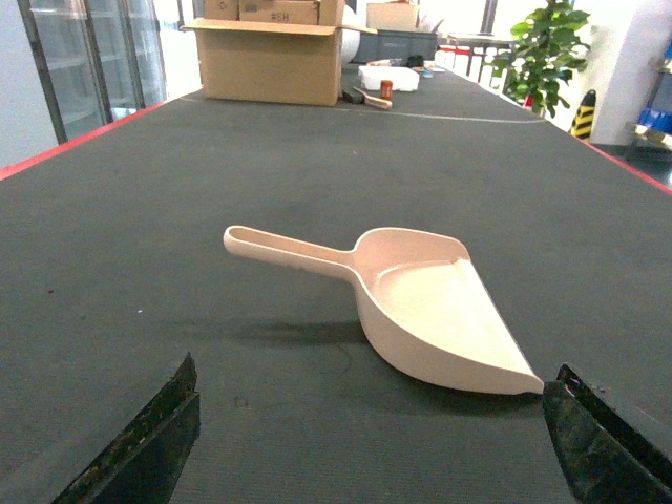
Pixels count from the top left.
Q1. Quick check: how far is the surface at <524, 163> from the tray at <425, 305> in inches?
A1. 26.1 inches.

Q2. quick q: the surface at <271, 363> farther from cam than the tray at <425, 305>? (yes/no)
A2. No.

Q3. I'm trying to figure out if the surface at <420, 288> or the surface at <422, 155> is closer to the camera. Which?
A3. The surface at <420, 288>.

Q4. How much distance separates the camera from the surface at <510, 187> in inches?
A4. 32.3 inches.

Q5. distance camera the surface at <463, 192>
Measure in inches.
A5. 30.9 inches.

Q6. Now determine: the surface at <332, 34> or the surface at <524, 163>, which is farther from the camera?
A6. The surface at <332, 34>.

